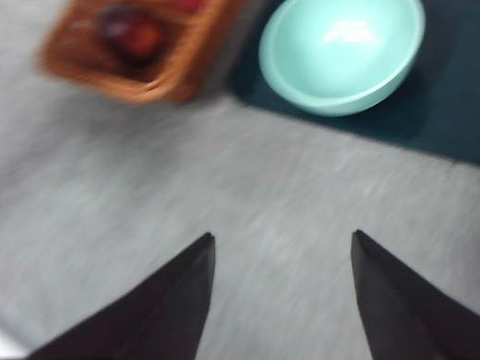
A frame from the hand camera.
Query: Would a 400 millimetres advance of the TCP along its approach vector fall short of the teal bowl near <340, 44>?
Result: nope
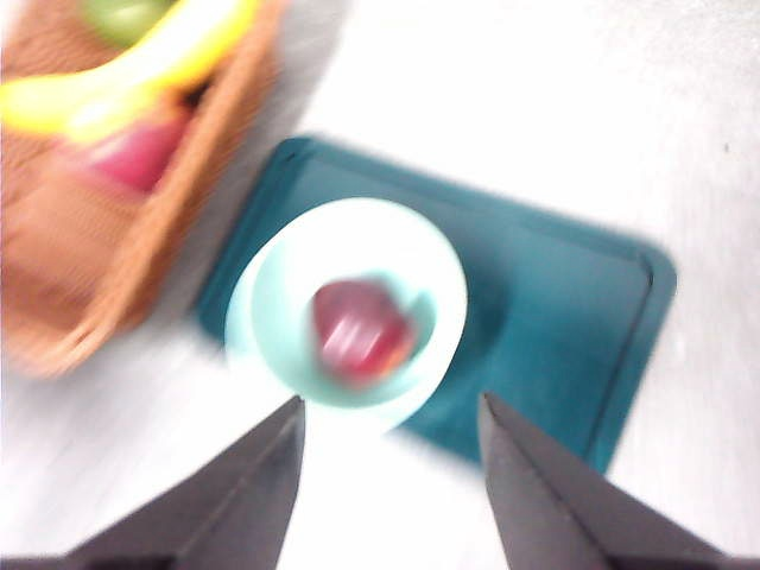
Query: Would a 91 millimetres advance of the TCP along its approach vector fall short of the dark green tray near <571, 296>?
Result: yep
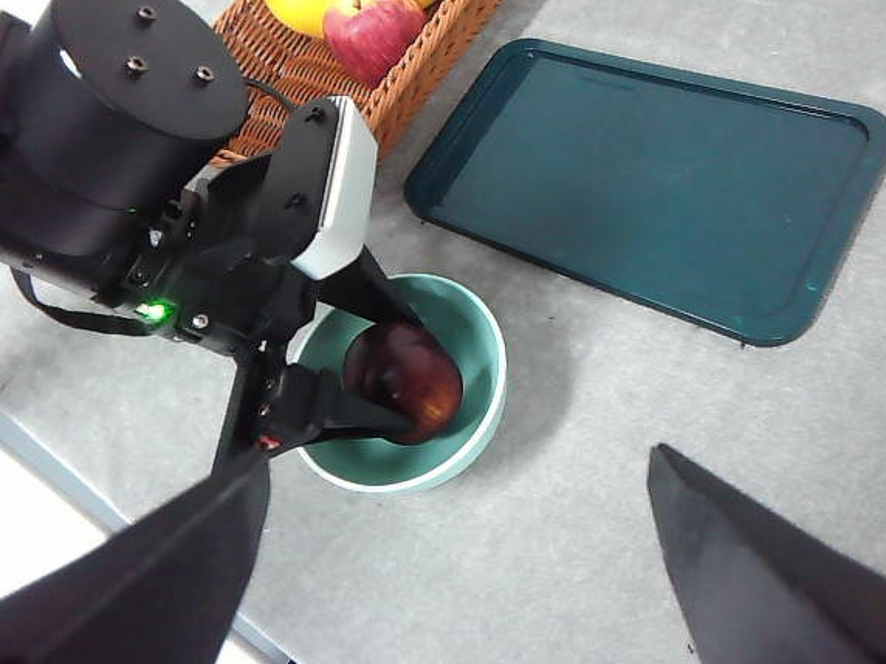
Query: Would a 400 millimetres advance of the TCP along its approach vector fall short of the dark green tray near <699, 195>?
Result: nope
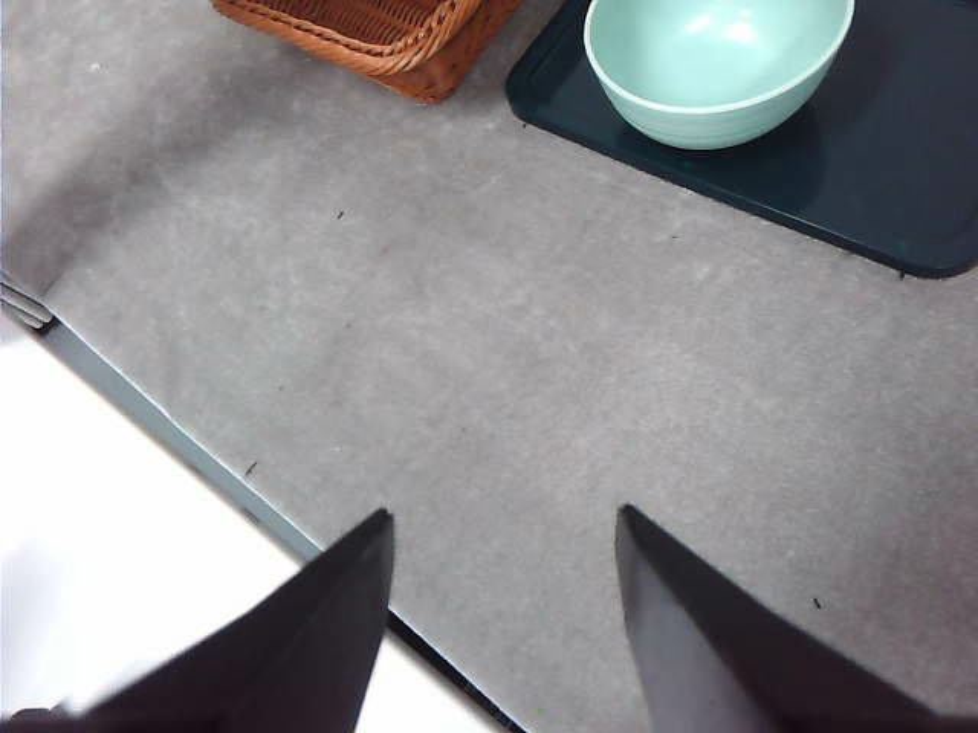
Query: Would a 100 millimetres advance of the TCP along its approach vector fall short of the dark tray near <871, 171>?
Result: yep
